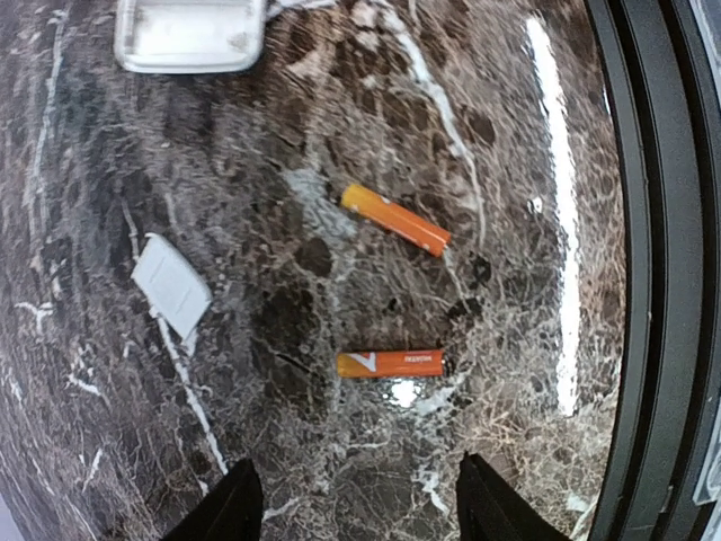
The distance separating the marble table at (x=338, y=473) and the cover plate at (x=171, y=284) is roughly 0.125 m.
In the real scene, the point at (x=515, y=72) and the point at (x=607, y=139) are separated by 0.045 m, point to point.
The distance from the camera to the cover plate at (x=171, y=284) is 0.182 m.
The Euclidean distance from the point at (x=374, y=26) to the point at (x=132, y=415) measures 0.256 m.
Depth comparison of the point at (x=132, y=415) and the marble table at (x=338, y=473): the farther is the point at (x=132, y=415).
The point at (x=515, y=72) sits 0.130 m from the camera.
As the crow flies, the point at (x=356, y=326) to the point at (x=402, y=173) is 0.065 m.
